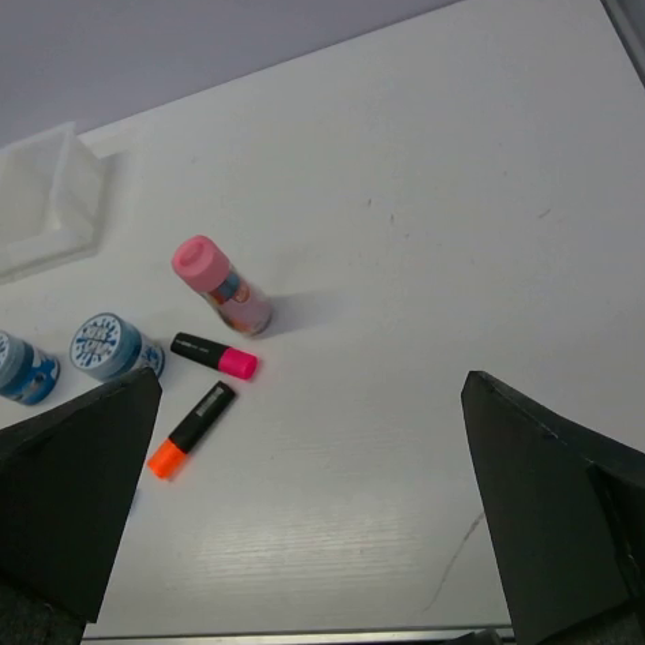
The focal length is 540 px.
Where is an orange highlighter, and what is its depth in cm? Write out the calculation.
Position in the image: (175, 447)
Edges: (155, 474), (227, 386)
Span in pixels = sqrt((227 - 155)^2 + (474 - 386)^2) = 114 px
Actual span: about 10.3 cm
Distance from the camera = focal length * actual span / span in pixels = 540 * 10.3 / 114 = 48.8 cm
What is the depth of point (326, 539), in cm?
43.0
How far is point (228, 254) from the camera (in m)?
0.612
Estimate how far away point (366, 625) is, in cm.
39.1
